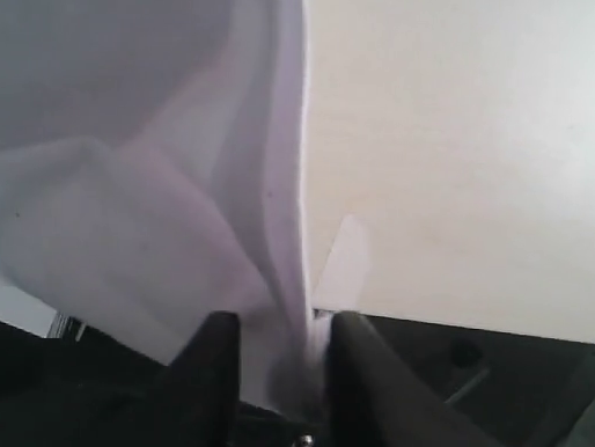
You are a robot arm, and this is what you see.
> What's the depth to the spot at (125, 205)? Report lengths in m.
0.178 meters
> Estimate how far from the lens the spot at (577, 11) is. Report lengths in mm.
202 millimeters
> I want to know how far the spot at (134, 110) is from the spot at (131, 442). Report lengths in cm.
12.3 centimeters
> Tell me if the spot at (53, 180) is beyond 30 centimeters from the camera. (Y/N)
N
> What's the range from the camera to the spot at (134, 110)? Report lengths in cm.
17.4 centimeters
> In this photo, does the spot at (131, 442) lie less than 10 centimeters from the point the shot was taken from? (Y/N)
Y
